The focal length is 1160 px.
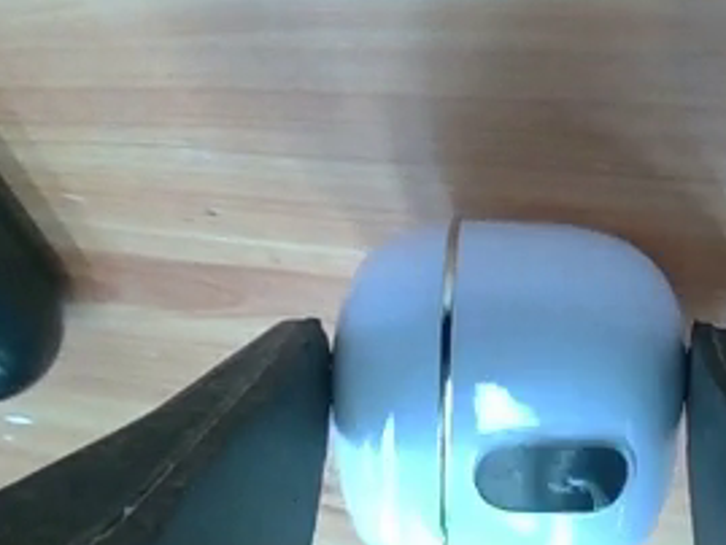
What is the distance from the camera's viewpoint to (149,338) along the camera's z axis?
22.3cm

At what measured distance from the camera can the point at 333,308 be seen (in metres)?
0.190

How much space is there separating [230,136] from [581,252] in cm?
5.5

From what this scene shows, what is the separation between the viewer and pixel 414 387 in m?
0.140

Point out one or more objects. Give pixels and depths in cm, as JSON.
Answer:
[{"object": "white charging case", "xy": [554, 352], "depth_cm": 13.5}]

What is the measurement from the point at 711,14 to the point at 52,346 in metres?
0.139

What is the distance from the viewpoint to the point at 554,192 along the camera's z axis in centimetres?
14.7

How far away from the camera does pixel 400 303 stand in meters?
0.142

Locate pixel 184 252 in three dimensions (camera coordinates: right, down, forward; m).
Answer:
(-0.028, -0.004, 0.195)

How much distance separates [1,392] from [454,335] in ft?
0.356

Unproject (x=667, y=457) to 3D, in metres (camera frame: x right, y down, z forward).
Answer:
(0.039, 0.023, 0.143)

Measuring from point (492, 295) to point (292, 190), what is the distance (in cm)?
4.4

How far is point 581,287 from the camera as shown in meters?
0.137

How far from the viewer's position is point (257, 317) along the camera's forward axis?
7.92 inches

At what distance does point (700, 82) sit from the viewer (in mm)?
124
